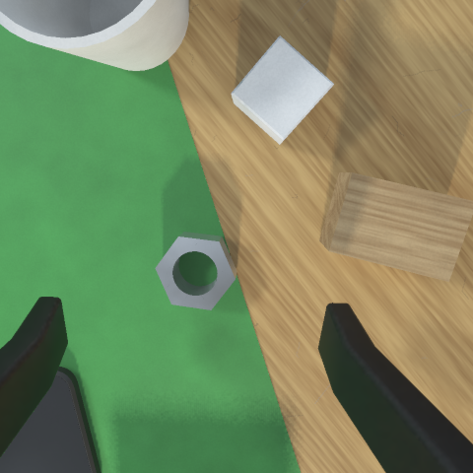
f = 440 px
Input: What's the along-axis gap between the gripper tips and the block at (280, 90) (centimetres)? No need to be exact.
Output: 5 cm
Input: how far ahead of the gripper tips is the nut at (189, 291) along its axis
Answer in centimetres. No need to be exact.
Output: 4 cm
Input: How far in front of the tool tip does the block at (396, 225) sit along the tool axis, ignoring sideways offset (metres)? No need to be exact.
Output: 0.03 m
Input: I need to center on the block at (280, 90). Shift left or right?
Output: right
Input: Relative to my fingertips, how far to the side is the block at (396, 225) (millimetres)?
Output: right 80 mm
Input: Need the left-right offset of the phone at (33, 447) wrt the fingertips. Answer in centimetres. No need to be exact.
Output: left 9 cm
